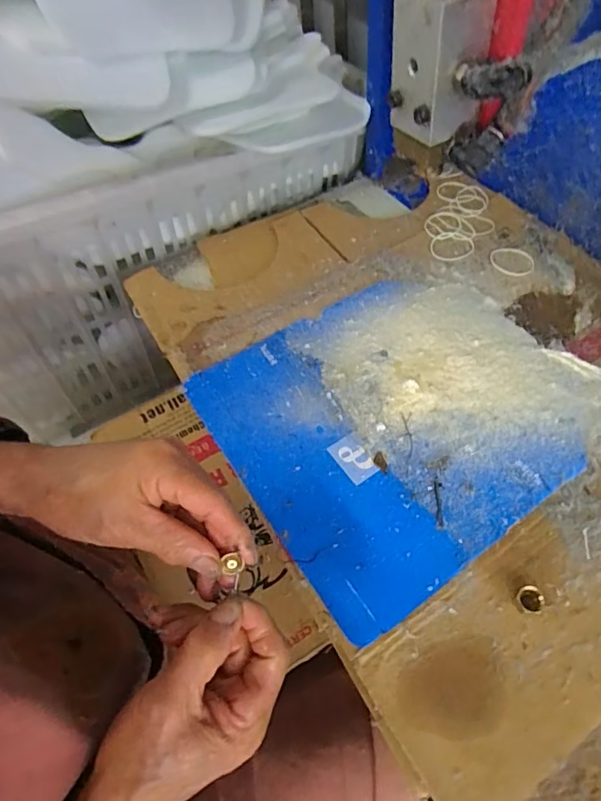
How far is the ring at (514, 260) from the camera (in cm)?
58.8
